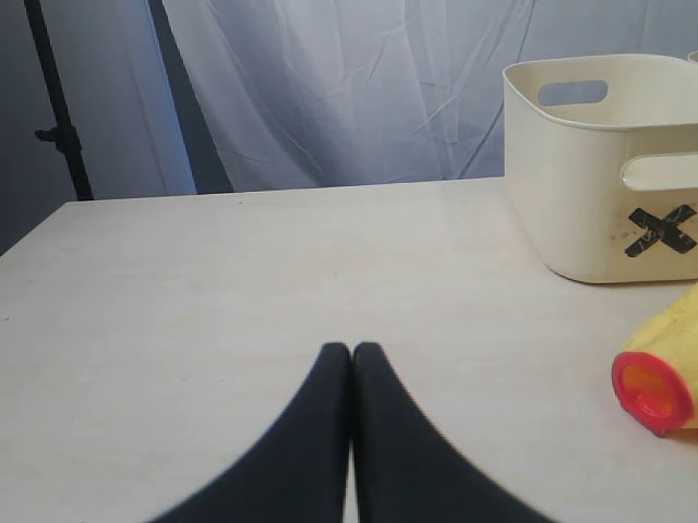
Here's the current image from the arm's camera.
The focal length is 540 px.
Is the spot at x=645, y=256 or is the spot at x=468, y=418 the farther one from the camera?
Of the spot at x=645, y=256 and the spot at x=468, y=418, the one farther from the camera is the spot at x=645, y=256.
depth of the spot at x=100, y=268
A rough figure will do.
In this image, the depth of the spot at x=100, y=268 is roughly 0.56 m.
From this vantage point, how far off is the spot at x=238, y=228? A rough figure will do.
The distance from the camera to the spot at x=238, y=228 comes out to 0.62 m.
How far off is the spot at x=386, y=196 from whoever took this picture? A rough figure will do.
The range from the camera to the spot at x=386, y=196 is 0.65 m.
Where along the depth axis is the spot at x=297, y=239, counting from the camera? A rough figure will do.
The spot at x=297, y=239 appears at a camera distance of 0.58 m.
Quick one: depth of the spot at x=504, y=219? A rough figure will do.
From the viewpoint of this photo, the spot at x=504, y=219 is 0.58 m away.
